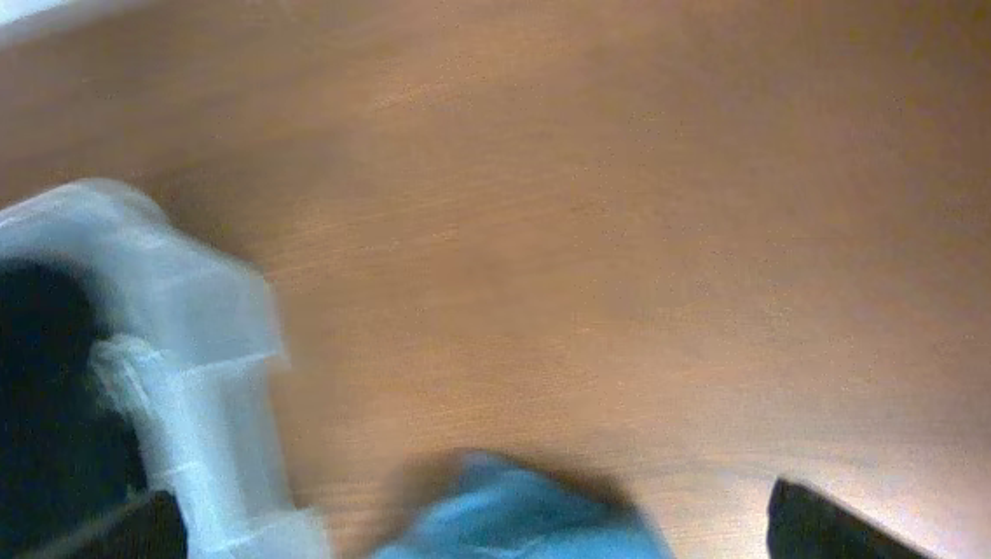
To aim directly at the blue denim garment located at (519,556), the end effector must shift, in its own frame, down.
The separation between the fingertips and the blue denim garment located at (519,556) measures 11.0 in.
